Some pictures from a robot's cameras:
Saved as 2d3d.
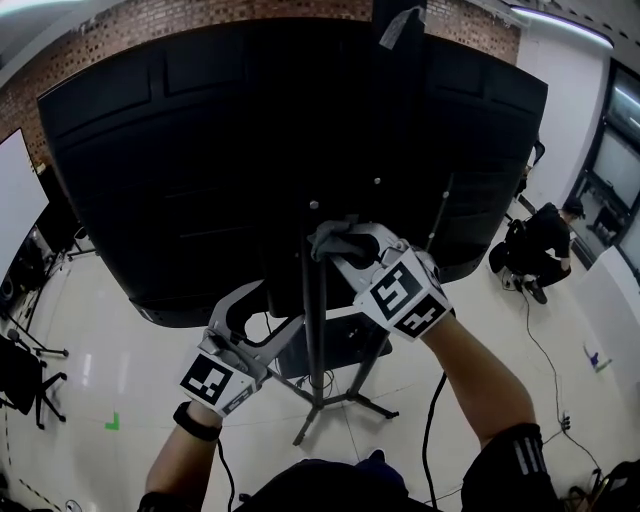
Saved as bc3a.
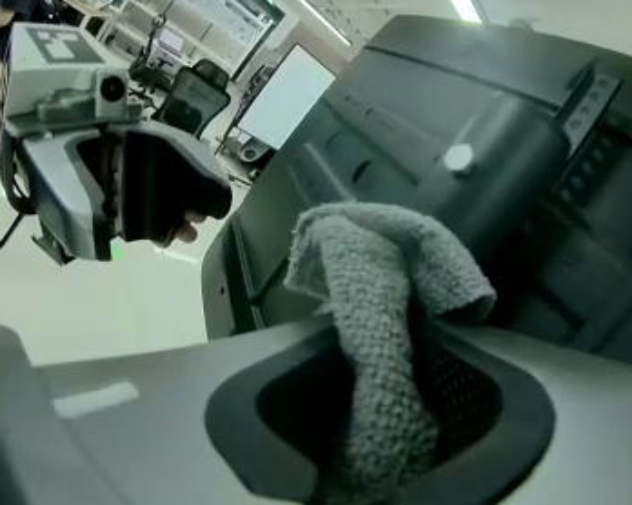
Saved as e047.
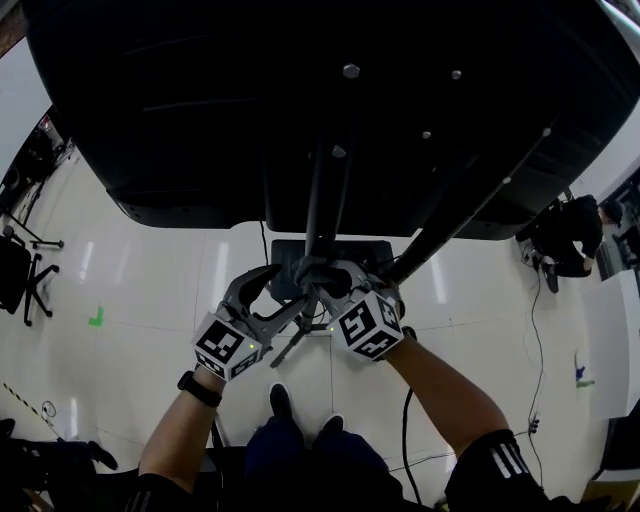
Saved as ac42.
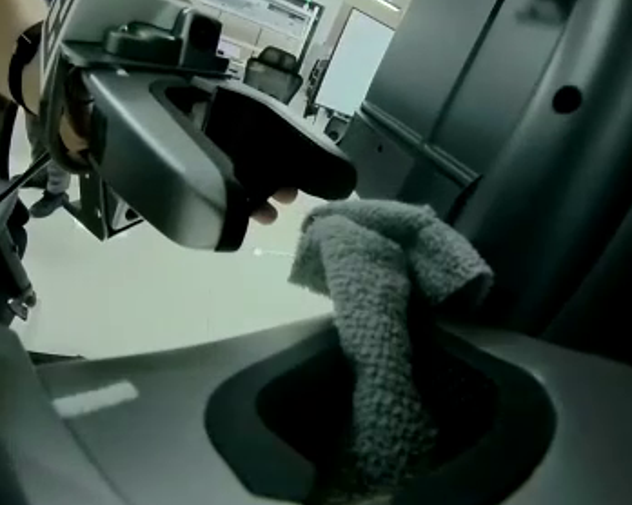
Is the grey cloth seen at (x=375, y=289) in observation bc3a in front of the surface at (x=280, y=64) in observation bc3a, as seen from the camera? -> yes
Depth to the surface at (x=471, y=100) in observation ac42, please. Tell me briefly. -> Somewhere near 0.235 m.
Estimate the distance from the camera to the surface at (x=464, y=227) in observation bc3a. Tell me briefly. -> 0.110 m from the camera.
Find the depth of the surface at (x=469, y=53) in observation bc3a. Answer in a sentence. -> The depth is 0.258 m.
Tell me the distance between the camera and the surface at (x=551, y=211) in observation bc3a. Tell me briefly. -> Looks like 0.108 m.
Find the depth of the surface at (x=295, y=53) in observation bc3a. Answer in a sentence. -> It's roughly 1.935 m from the lens.
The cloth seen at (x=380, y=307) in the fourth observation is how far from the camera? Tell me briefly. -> Close to 0.088 m.
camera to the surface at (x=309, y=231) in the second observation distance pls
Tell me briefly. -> About 0.111 m from the camera.
